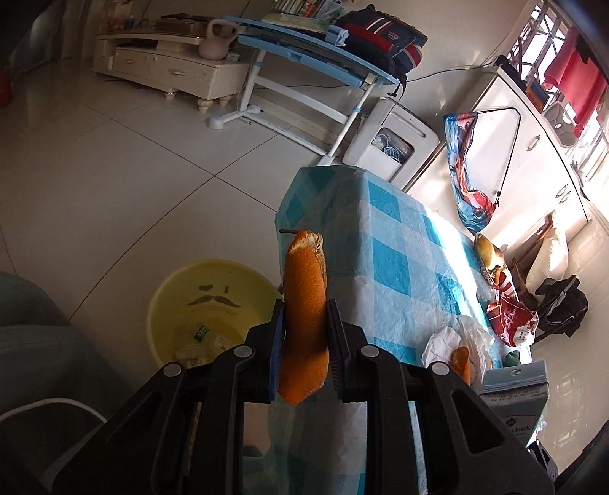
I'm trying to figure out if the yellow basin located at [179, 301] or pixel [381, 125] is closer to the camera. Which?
the yellow basin located at [179, 301]
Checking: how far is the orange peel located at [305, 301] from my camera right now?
11 cm
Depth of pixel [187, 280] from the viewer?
35 cm
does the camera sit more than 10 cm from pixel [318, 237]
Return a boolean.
true
